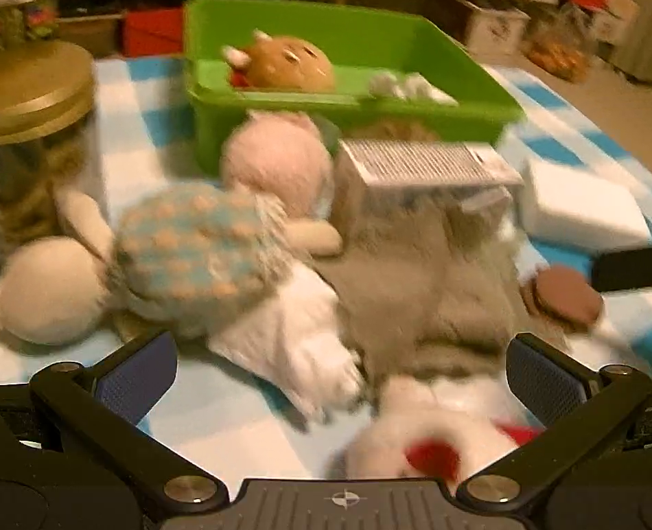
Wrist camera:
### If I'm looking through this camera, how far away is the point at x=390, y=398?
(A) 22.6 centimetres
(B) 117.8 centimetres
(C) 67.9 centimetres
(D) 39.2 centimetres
(A)

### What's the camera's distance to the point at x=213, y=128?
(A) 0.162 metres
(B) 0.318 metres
(B)

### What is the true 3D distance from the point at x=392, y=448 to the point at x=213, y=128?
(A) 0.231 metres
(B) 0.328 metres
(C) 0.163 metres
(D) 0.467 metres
(A)

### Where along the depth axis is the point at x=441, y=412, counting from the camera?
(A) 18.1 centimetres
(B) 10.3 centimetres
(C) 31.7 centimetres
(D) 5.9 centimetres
(A)

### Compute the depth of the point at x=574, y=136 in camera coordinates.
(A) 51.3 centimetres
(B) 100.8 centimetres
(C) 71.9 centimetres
(A)

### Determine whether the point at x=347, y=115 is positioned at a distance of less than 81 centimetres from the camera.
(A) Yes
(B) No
(A)

